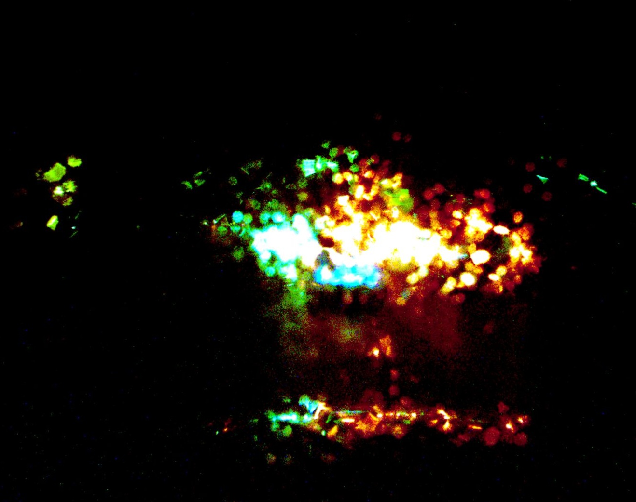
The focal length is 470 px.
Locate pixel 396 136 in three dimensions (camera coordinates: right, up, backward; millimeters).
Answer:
(9409, 13289, -53571)

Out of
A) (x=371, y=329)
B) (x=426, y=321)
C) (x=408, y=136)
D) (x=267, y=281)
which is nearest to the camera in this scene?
(x=426, y=321)

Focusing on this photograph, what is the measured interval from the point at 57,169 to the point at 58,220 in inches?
879

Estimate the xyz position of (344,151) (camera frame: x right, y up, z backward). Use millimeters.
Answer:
(1730, 6097, -28921)

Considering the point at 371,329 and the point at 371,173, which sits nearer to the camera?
the point at 371,329

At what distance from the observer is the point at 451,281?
10.6 meters

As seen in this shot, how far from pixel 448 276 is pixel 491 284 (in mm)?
983

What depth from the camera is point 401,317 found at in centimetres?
800

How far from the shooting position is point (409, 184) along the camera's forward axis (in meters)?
54.4

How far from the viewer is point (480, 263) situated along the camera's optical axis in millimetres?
10499

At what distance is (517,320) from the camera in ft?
24.4

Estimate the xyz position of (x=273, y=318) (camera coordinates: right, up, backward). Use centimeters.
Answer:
(-74, -115, -830)

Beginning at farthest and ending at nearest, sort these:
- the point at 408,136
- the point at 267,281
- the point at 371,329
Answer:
the point at 408,136, the point at 267,281, the point at 371,329

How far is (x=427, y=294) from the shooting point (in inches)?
416

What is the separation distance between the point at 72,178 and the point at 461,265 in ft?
87.2

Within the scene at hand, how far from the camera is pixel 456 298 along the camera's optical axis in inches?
405

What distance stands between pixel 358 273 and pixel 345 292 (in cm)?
48

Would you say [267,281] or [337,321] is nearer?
[337,321]

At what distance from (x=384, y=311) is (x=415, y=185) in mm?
46827

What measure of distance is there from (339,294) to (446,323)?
115 inches

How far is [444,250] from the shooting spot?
1065 centimetres

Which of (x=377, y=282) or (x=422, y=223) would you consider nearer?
(x=377, y=282)

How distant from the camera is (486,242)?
34.5 ft
